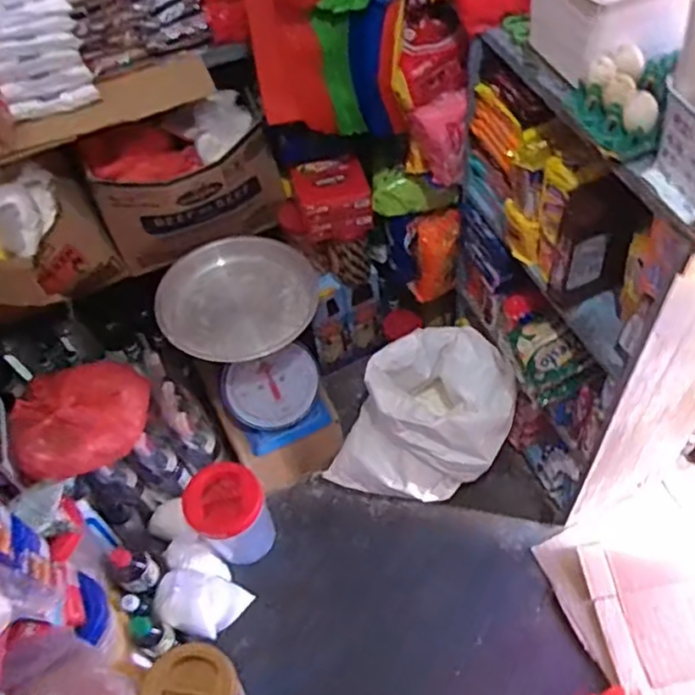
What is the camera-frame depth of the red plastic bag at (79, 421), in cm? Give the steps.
Edges: (9, 419), (148, 419)
True size parallel to the image plane ≈ 28.4 cm
Size in the image = 148 - 9 = 139 px
Focal length ≈ 660 px
Distance = focal length * true size / size in the image = 660 * 28.4 / 139 = 134.8 cm
